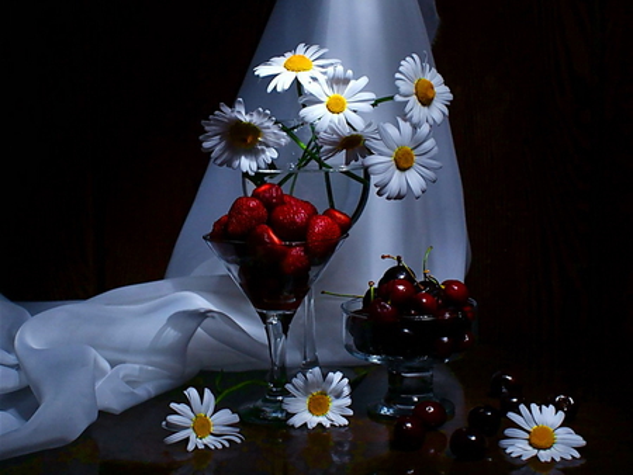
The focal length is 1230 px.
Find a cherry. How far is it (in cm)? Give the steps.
Pixel: (397, 291)
Edges: (379, 291), (414, 291)
Size in pixels = 414 - 379 = 35 px
Real size ≈ 2.4 cm
Depth = focal length × real size / size in pixels = 1230 × 2.4 / 35 = 84.3 cm
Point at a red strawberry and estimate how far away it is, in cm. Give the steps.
Pixel: (291, 219)
Edges: (275, 231), (312, 207)
Size in pixels = √((312 - 275)² + (231 - 207)²) = 44 px
Real size ≈ 3.0 cm
Depth = focal length × real size / size in pixels = 1230 × 3.0 / 44 = 83.9 cm
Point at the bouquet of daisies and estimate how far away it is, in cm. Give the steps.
Pixel: (338, 122)
Edges: (203, 122), (439, 122)
Size in pixels = 439 - 203 = 236 px
Real size ≈ 16.5 cm
Depth = focal length × real size / size in pixels = 1230 × 16.5 / 236 = 86.0 cm
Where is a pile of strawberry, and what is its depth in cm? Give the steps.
Pixel: (277, 242)
Edges: (214, 248), (346, 232)
Size in pixels = √((346 - 214)² + (248 - 232)²) = 133 px
Real size ≈ 8.8 cm
Depth = focal length × real size / size in pixels = 1230 × 8.8 / 133 = 81.4 cm
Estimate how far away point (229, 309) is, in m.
0.969
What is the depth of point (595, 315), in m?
1.124
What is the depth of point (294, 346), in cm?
97.0
